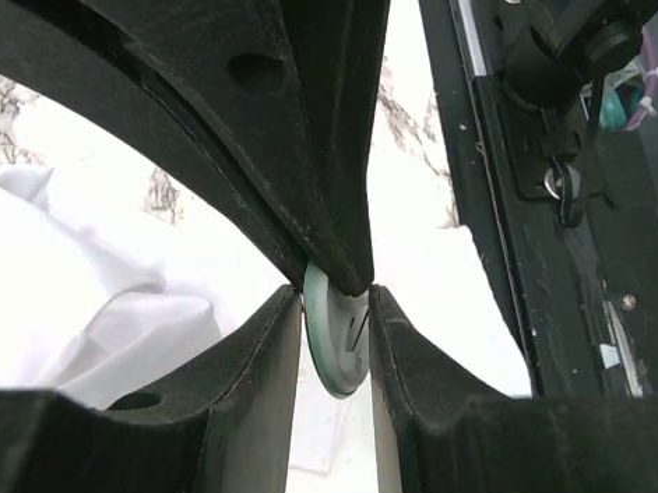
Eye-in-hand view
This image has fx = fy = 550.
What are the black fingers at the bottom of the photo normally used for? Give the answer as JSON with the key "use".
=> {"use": "gripping and holding objects"}
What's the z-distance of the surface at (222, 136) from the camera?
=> I'd say 0.092 m.
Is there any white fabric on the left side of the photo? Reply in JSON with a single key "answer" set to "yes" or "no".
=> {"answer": "yes"}
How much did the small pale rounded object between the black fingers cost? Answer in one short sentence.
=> I can't tell its price from the photo.
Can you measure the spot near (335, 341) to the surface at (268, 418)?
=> Around 0.037 m, point to point.
